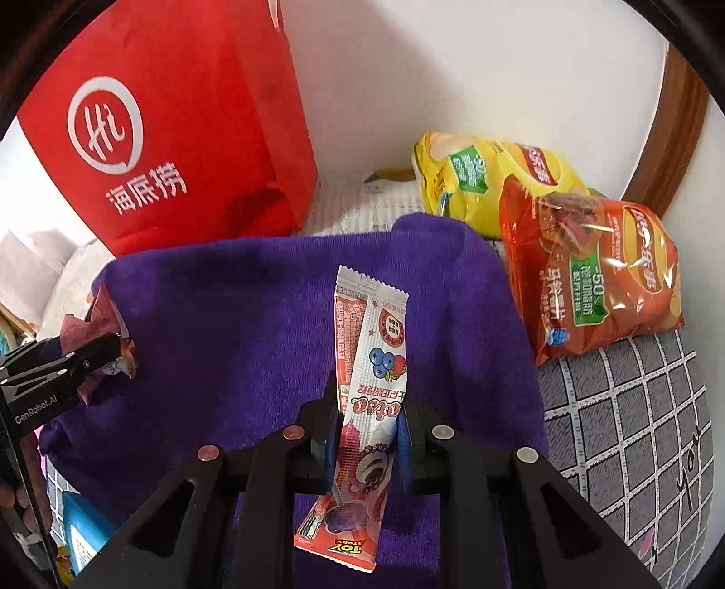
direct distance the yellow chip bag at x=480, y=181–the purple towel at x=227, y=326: 0.205 meters
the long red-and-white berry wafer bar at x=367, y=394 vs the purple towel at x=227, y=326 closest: the long red-and-white berry wafer bar
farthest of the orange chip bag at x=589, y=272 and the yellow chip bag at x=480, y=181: the yellow chip bag
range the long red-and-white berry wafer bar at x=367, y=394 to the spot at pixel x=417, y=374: 0.061 meters
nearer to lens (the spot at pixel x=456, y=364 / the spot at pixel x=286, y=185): the spot at pixel x=456, y=364
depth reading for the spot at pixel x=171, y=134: 0.113 meters
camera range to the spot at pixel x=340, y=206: 0.243 meters
